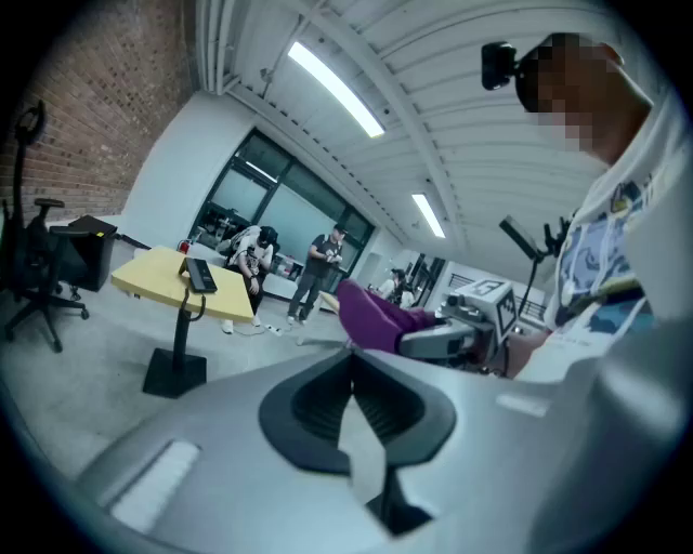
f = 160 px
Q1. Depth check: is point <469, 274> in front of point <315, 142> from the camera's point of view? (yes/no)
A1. no

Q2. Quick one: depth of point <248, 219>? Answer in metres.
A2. 2.6 metres

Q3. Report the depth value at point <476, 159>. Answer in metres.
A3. 1.3 metres

